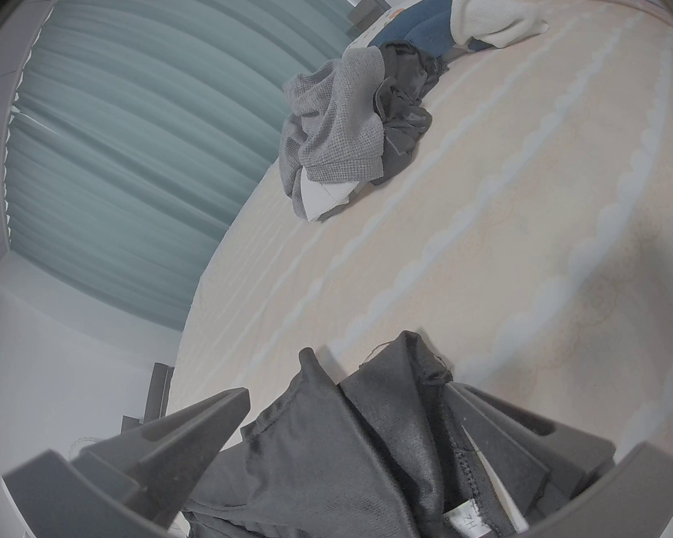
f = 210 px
Input: Tell me how far into the scene the surface at column 190, row 239 sits, measured from the camera. No need to be exact.
Output: ~150 centimetres
Input: How far does the surface at column 485, row 126 lie from the point of view of this shot? No need to be exact.
Output: ~15 centimetres
Input: What distance separates the surface at column 449, row 343 from the camera? No need to be exact.
Output: ~11 centimetres
Input: Find out if the surface at column 295, row 461 is farther than 8 centimetres from the camera
(Y/N)
Output: Y
Input: Order the surface at column 368, row 456 and the surface at column 238, row 258 by distance to the camera: which is closest?
Output: The surface at column 368, row 456
